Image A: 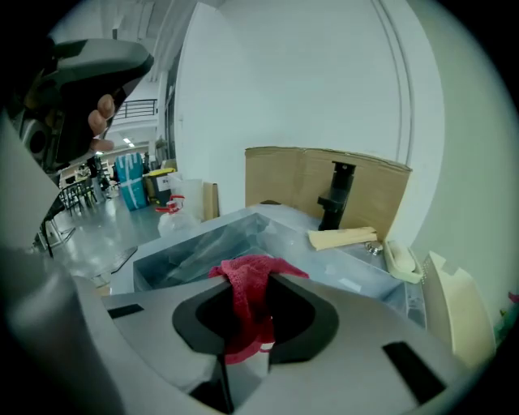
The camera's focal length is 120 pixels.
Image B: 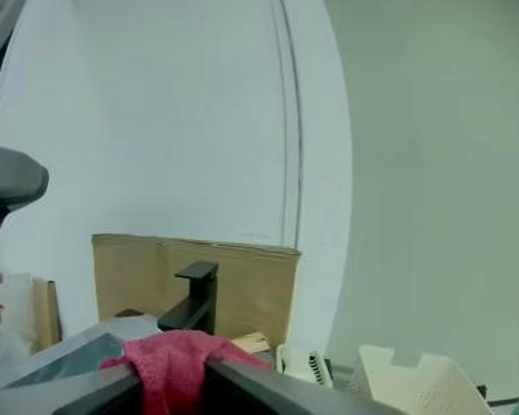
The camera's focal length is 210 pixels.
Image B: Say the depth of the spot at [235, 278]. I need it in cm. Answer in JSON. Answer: {"answer_cm": 41.0}
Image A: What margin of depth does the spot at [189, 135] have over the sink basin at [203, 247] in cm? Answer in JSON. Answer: {"answer_cm": 77.3}
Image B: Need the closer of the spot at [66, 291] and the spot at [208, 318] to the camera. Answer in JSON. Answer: {"answer": "spot at [208, 318]"}
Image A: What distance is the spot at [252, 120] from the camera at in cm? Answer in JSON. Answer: {"answer_cm": 49.3}
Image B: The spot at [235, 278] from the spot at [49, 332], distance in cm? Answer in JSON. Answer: {"answer_cm": 95.2}
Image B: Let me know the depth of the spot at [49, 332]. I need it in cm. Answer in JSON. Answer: {"answer_cm": 48.1}
